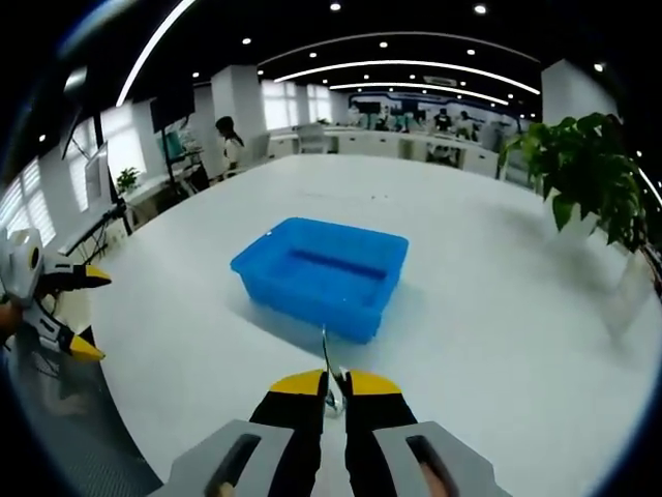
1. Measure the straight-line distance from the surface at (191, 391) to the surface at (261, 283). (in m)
0.135 metres
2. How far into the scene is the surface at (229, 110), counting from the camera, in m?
2.963 metres
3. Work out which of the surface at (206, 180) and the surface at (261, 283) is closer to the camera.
the surface at (261, 283)
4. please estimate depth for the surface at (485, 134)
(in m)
1.993 metres
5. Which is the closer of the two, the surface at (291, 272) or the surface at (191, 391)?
the surface at (191, 391)
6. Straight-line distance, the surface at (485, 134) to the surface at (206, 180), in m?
3.616 metres
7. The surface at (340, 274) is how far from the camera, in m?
0.274 metres
